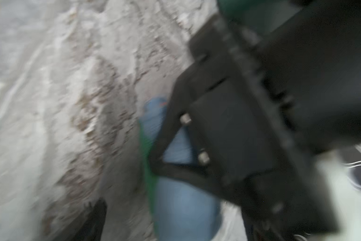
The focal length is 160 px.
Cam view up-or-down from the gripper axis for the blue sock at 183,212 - Down.
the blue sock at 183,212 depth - 11.0 cm.
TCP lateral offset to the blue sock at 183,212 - 0.7 cm to the right.
